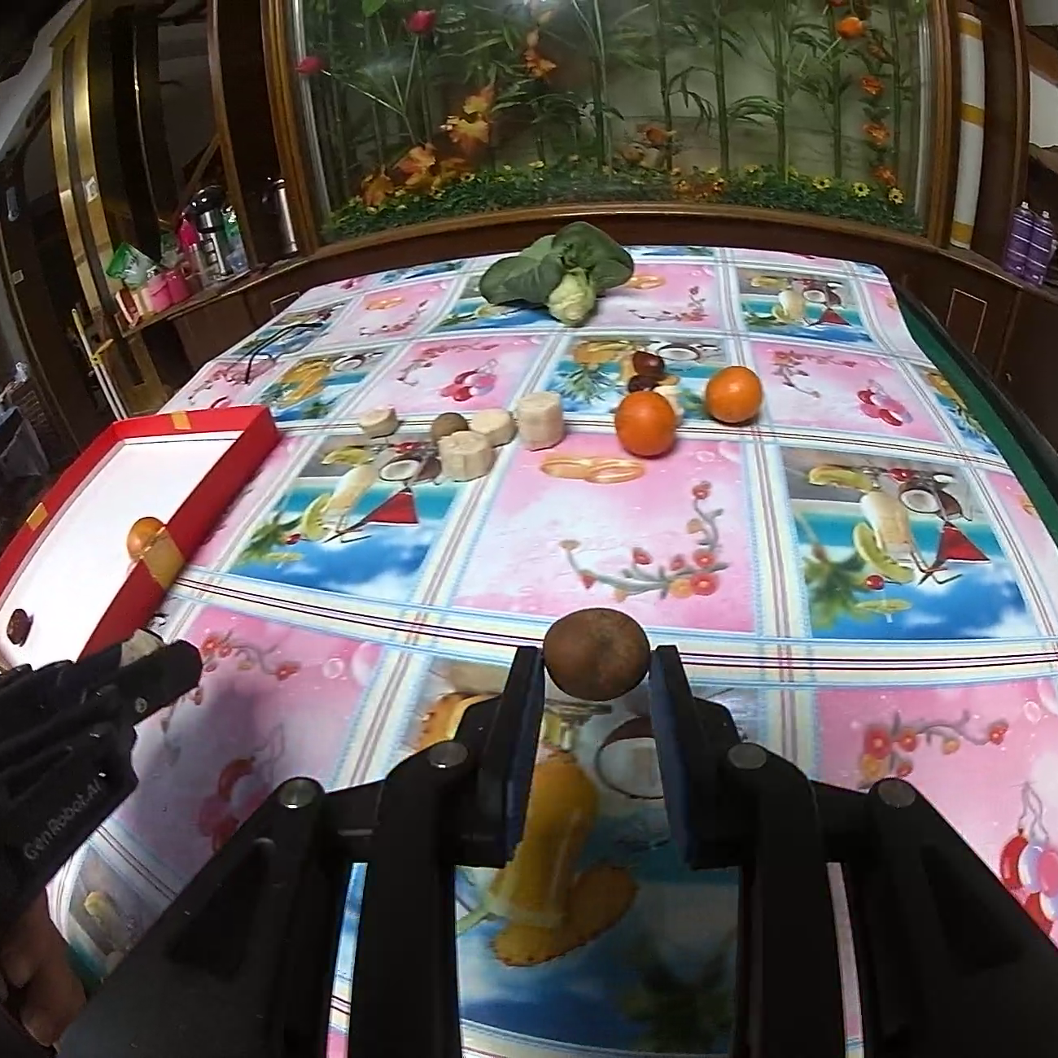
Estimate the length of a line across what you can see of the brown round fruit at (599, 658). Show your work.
Physical size ≈ 2.3 cm
Opposite edges: (578, 611), (616, 697)
Size in pixels = √((616 - 578)² + (697 - 611)²) = 94 px
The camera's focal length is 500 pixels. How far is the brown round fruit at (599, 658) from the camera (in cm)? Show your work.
Distance = focal length × physical size / size in pixels = 500 × 2.3 / 94 = 12.2 cm
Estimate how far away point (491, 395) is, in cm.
31.9
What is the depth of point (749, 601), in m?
0.192
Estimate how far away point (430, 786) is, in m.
0.064
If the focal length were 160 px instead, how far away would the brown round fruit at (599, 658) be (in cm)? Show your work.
Distance = focal length × physical size / size in pixels = 160 × 2.3 / 94 = 3.9 cm
